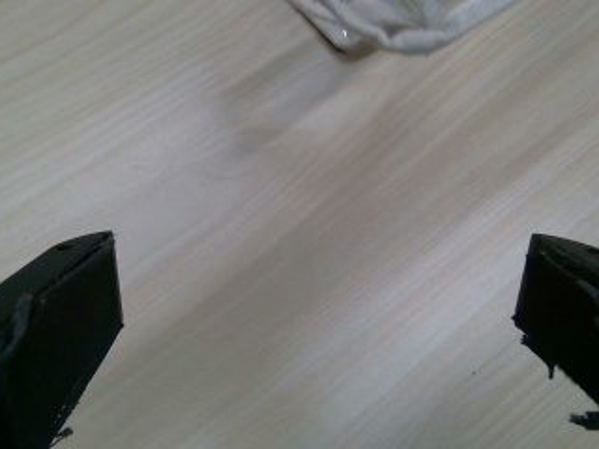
Query: For this image, determine the depth of pixel (29, 171). Give it in centimeters. No need to be exact.
Result: about 20 centimeters
Query: Report the depth value at pixel (498, 128). Give it in centimeters. No need to be exact.
Result: about 24 centimeters
Query: How far away does pixel (45, 274) sit from the point where this was shot? Give it in centimeters. No need to be exact.
Result: about 7 centimeters
Query: From where this photo was taken, how far away is pixel (313, 362)? Give it in centimeters. No need to be exact.
Result: about 20 centimeters
Query: So how far away from us is pixel (395, 40) in this picture? Give it in centimeters. No need to be exact.
Result: about 12 centimeters
